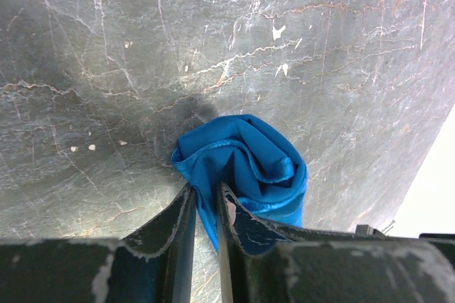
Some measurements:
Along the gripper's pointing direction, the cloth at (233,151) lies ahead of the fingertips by 8 mm.
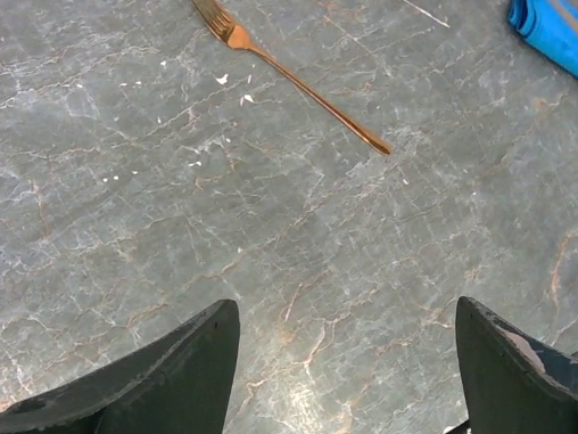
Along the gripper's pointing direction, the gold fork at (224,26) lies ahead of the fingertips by 322 mm.
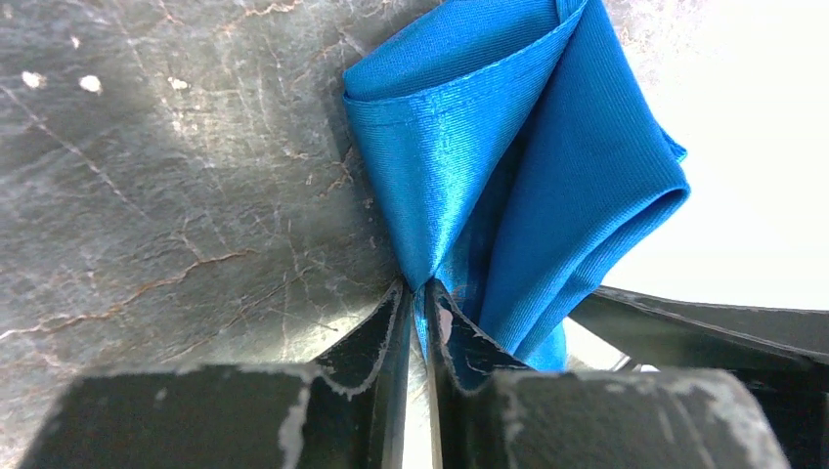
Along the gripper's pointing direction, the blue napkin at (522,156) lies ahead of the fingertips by 27 mm.
